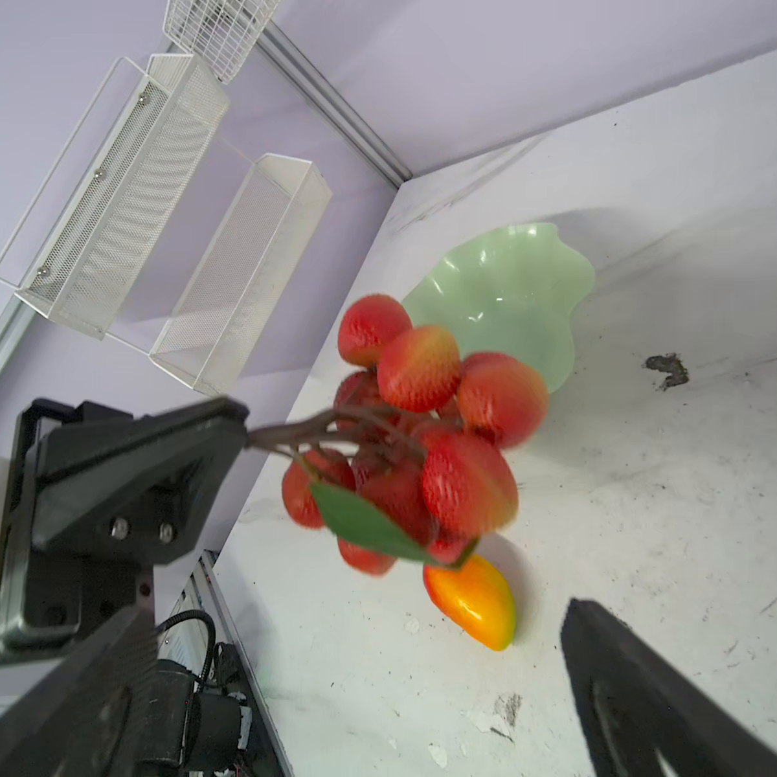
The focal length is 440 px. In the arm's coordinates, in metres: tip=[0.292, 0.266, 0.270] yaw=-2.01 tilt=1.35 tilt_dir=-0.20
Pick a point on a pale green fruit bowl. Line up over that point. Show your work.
Pale green fruit bowl: at (506, 287)
Going straight down, the gripper lands at: (722, 741)
Offset right in the image ≈ -0.004 m
Offset up in the image ≈ 0.340 m
Image right, in the arm's axes = (cos(yaw), sin(yaw)) = (cos(-2.01), sin(-2.01)) = (-0.425, -0.905)
Image up, in the arm's axes = (-sin(yaw), cos(yaw)) = (0.905, -0.425)
Move = offset right × image right + offset up × image up = -0.004 × (-0.425, -0.905) + 0.340 × (0.905, -0.425) = (0.309, -0.141) m
New position = tip + move = (0.292, 0.266) + (0.309, -0.141) = (0.601, 0.125) m
Distance to move = √(0.309² + (-0.141)²) = 0.340 m
Lined up already (within 0.02 m)? 0.340 ≥ 0.02, so no
